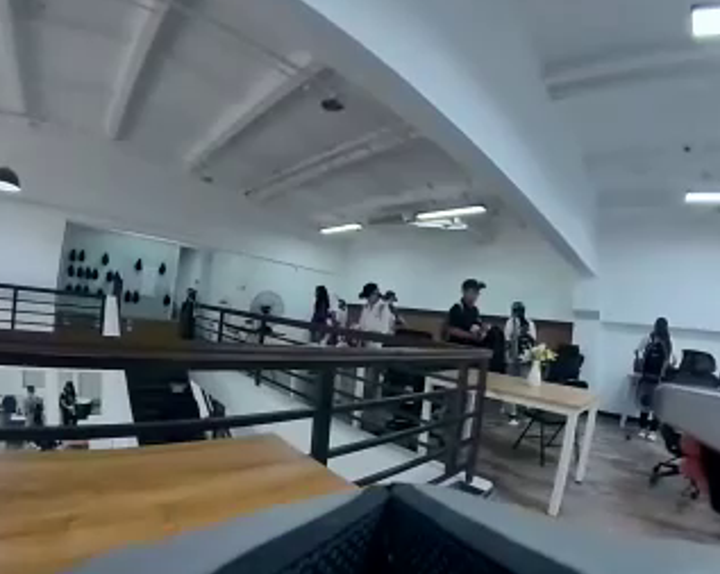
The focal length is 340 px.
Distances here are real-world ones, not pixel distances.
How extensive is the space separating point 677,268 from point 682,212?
942mm

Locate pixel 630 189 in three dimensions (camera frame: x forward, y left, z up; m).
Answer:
(4.263, -4.045, 1.584)

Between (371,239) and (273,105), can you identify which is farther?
(371,239)

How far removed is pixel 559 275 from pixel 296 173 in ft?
15.87

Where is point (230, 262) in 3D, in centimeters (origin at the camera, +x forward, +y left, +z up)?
(628.0, 240.2, 48.2)

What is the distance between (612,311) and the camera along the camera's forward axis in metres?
4.61

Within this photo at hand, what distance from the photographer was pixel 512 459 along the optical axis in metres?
2.78

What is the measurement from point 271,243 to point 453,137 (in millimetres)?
5550

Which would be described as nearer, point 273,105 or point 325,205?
point 273,105

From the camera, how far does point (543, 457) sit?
2.76 metres

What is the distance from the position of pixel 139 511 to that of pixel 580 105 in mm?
4408

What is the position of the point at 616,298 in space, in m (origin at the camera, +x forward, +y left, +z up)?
(4.582, -4.040, -0.112)

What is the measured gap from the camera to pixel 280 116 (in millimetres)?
4521

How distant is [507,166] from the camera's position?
2174mm

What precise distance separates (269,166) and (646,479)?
6976 mm

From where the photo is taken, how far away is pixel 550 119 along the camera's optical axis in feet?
9.69

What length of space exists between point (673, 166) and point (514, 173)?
3300 millimetres

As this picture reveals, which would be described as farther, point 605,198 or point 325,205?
point 325,205

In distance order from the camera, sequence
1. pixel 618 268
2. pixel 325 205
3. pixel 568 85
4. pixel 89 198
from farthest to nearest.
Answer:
pixel 325 205 → pixel 89 198 → pixel 618 268 → pixel 568 85

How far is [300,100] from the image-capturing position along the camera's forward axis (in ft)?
13.53

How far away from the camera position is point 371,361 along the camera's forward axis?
140.9 centimetres

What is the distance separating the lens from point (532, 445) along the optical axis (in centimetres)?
317.7

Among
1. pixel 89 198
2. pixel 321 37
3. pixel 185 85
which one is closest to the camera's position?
pixel 321 37
